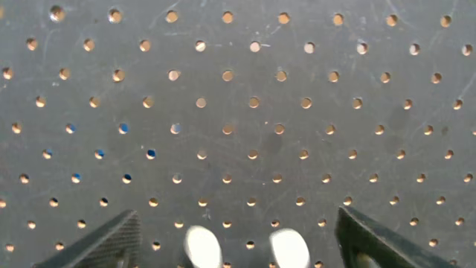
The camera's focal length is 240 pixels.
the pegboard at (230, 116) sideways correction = Left: 0.004 meters
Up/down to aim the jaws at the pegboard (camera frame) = Up
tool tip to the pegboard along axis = 0.040 meters
